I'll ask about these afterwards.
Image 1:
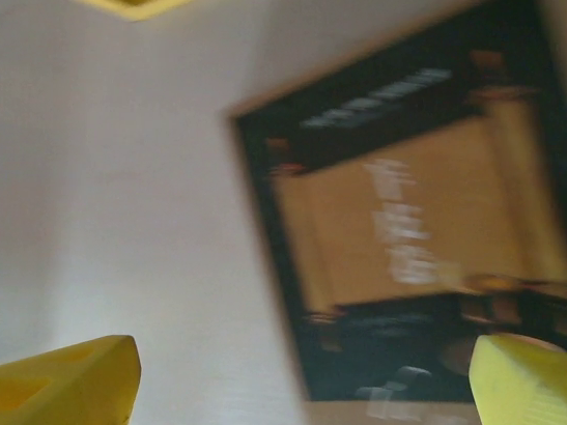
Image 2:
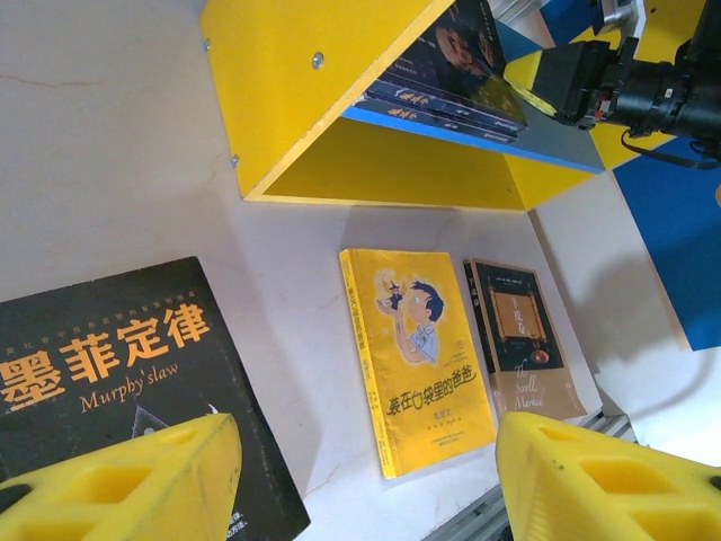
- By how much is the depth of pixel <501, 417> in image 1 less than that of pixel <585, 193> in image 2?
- 66.9 centimetres.
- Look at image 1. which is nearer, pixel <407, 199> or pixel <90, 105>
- Pixel <407, 199>.
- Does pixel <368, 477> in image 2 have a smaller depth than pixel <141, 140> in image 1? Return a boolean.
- False
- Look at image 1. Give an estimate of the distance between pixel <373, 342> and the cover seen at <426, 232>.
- Around 5.3 centimetres.
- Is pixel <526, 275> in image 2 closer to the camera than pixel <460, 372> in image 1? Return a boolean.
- False
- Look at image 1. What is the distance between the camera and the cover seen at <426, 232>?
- Around 15.1 centimetres.
